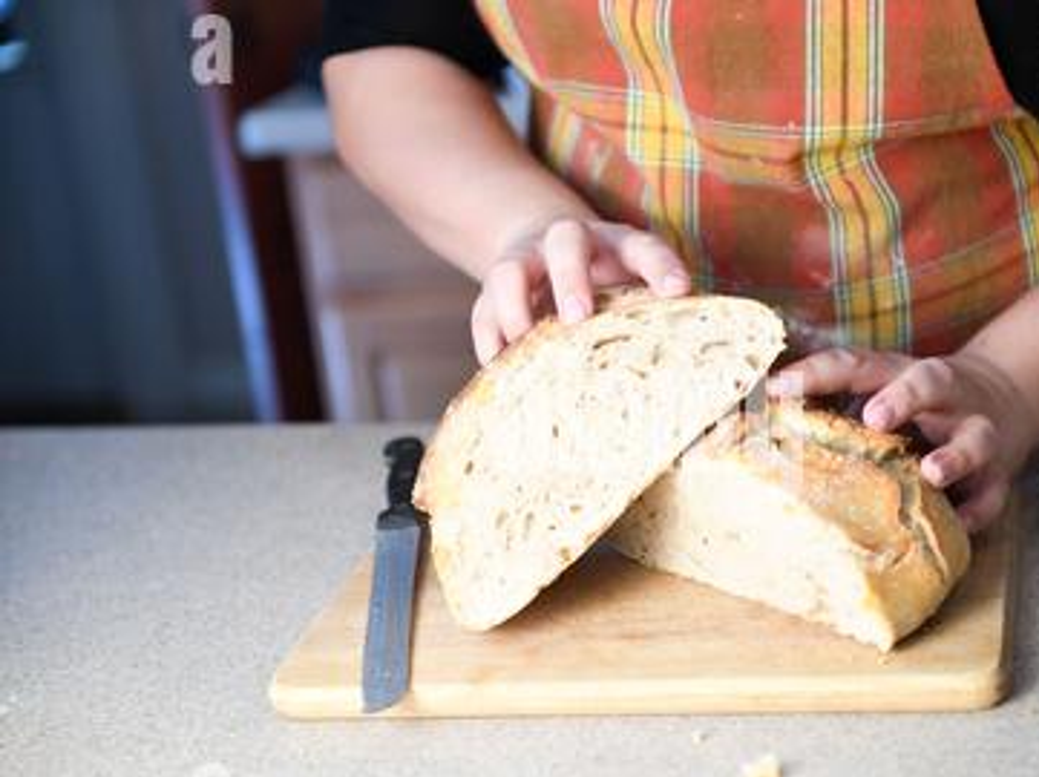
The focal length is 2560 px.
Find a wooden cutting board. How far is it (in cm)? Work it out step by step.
Pixel: (657, 651)
Edge pixels: (283, 663), (1008, 640)
Size in pixels = sqrt((1008 - 283)**2 + (663 - 640)**2) = 725 px
True size ~ 38.5 cm
Distance from the camera = focal length * true size / size in pixels = 2560 * 38.5 / 725 = 135.9 cm
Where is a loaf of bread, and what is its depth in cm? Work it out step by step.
Pixel: (577, 438)
Edge pixels: (436, 562), (735, 297)
Size in pixels = sqrt((735 - 436)**2 + (562 - 297)**2) = 400 px
True size ~ 22.0 cm
Distance from the camera = focal length * true size / size in pixels = 2560 * 22.0 / 400 = 140.8 cm
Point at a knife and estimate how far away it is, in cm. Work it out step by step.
Pixel: (392, 579)
Edge pixels: (381, 709), (407, 438)
Size in pixels = sqrt((407 - 381)**2 + (709 - 438)**2) = 272 px
True size ~ 15.3 cm
Distance from the camera = focal length * true size / size in pixels = 2560 * 15.3 / 272 = 144.0 cm
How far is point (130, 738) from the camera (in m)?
1.364
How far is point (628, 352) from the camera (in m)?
1.421
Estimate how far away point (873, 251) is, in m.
1.614
